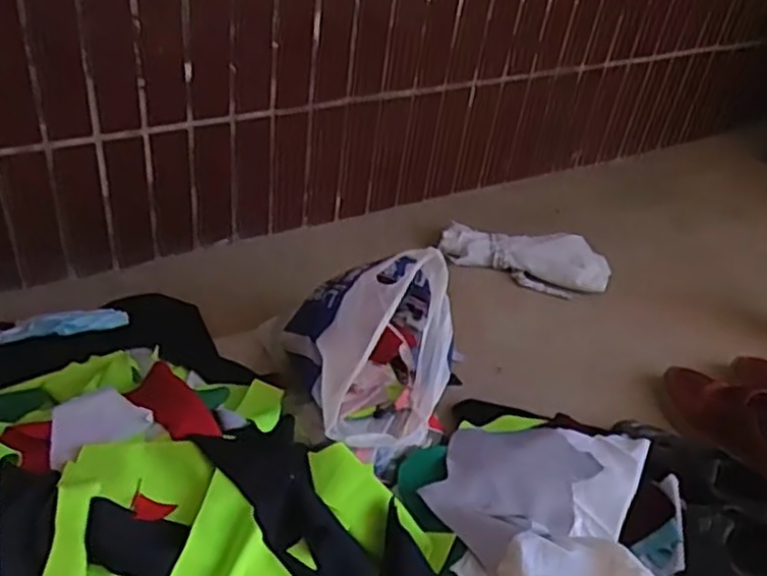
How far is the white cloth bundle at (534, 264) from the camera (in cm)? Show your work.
Opposite edges: (440, 250), (610, 266)
Physical span ≈ 29.9 cm
Apparent span = √((610 − 440)² + (266 − 250)²) = 171 px
Focal length ≈ 730 px
Depth = focal length × physical span ÷ apparent span = 730 × 29.9 ÷ 171 = 127.6 cm
